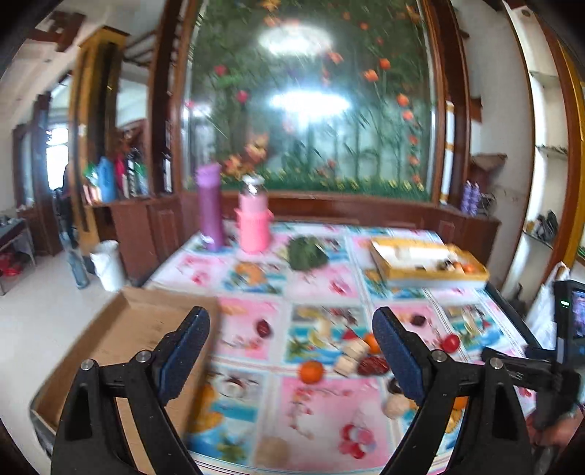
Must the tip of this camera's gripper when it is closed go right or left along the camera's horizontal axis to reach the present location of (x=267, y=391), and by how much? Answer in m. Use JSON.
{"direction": "left", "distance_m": 0.028}

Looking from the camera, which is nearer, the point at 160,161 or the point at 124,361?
the point at 124,361

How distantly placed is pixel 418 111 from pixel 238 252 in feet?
4.907

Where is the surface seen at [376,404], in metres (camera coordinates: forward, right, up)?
(0.200, 0.099, -0.185)

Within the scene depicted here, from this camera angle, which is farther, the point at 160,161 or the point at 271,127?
the point at 160,161

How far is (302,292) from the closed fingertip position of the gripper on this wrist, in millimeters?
291

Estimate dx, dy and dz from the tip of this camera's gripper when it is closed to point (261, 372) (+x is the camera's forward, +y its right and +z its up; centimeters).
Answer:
(12.0, -3.8, -12.5)

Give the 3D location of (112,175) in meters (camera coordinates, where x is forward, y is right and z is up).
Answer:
(1.293, -1.411, 0.556)

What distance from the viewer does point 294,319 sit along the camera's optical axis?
0.346 m

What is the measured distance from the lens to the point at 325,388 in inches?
8.97

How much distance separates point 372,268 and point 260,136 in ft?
3.829

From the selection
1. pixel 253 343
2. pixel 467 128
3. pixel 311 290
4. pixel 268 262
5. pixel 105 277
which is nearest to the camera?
pixel 253 343

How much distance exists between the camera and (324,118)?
124.6cm

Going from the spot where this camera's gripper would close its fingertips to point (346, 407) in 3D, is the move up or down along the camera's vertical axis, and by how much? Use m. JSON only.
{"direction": "down", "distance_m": 0.148}

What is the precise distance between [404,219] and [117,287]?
2.344m

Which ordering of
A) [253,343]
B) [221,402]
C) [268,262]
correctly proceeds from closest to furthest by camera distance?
[221,402]
[253,343]
[268,262]

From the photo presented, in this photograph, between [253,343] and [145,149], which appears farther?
[145,149]

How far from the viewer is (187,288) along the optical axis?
40.7cm

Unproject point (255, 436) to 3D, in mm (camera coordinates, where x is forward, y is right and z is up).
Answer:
(167, -37, -196)

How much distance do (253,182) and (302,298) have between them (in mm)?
282

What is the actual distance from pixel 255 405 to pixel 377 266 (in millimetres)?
407

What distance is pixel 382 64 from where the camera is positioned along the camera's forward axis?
1.031 m

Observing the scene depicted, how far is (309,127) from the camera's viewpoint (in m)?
1.280

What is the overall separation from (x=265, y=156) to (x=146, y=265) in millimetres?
1203

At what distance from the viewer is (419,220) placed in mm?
1349

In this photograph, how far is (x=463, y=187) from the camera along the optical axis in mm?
1245

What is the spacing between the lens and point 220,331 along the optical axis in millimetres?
314
